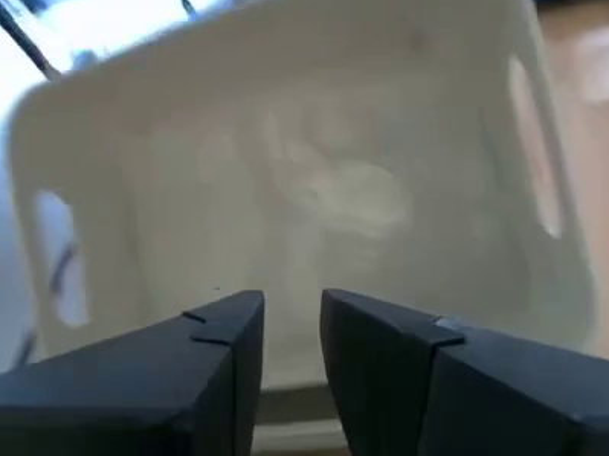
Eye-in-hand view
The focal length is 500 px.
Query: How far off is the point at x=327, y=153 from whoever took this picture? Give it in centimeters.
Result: approx. 28.6 cm
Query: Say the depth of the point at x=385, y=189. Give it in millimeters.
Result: approx. 281 mm
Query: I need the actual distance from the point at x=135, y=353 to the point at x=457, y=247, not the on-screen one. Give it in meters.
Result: approx. 0.233 m
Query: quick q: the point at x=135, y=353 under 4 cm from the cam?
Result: no
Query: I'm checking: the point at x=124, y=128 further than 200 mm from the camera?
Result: yes
